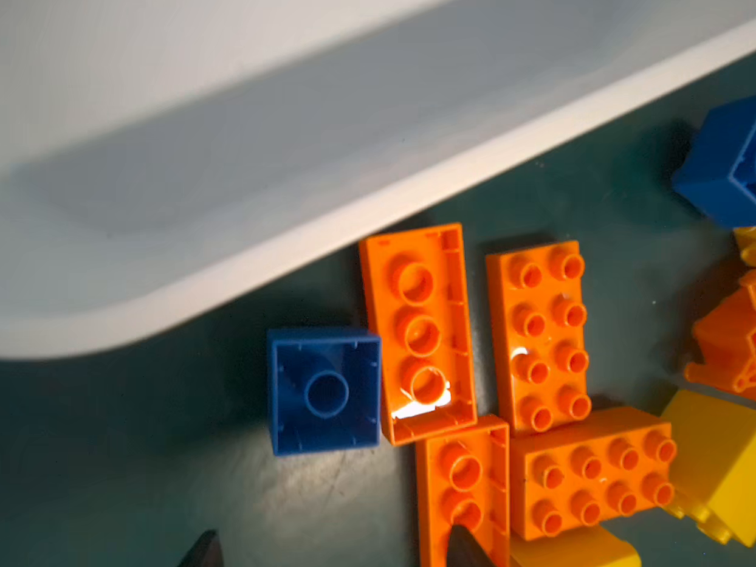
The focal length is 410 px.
How far off is the blue brick at 743,172 from the fingertips in each gripper direction?
1. right: 14.9 cm, up: 6.2 cm, forward: 8.7 cm
2. right: 14.9 cm, down: 6.2 cm, forward: 8.7 cm
3. left: 14.9 cm, up: 6.2 cm, forward: 8.7 cm
4. left: 14.9 cm, down: 6.2 cm, forward: 8.7 cm
-> 1.
Tell me if the small yellow square plastic brick at 735,470 is further right than the fingers.
1. Yes
2. No
-> 1.
How far is the small yellow square plastic brick at 735,470 in front of your fingers, counting only the direction they point?
1. 3.0 cm
2. 1.9 cm
3. 4.6 cm
-> 3.
What's the along-axis gap between the gripper tips and the orange brick at 589,470?
1. 4.6 cm
2. 8.4 cm
-> 1.
Quick one: is the orange brick at 589,470 leftward of the tool tip?
1. No
2. Yes
-> 1.
